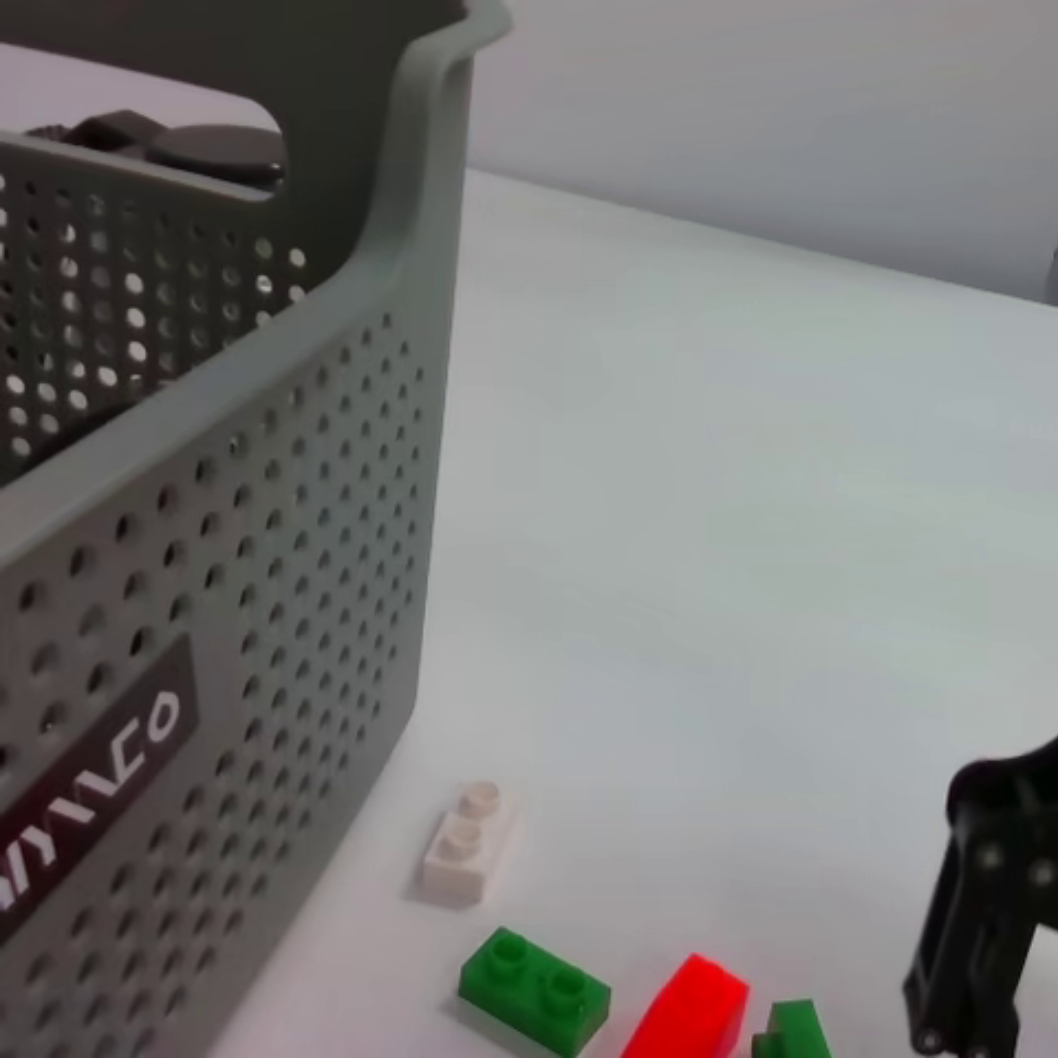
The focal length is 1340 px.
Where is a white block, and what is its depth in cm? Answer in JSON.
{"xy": [472, 836], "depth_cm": 33.4}
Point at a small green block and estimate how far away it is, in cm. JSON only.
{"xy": [516, 981], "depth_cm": 30.1}
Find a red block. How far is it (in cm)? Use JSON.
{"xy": [693, 1019], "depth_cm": 28.9}
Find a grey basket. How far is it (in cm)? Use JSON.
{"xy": [212, 563], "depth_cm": 22.2}
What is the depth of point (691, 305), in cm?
68.1
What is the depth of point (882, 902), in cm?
34.9
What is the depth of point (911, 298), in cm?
73.6
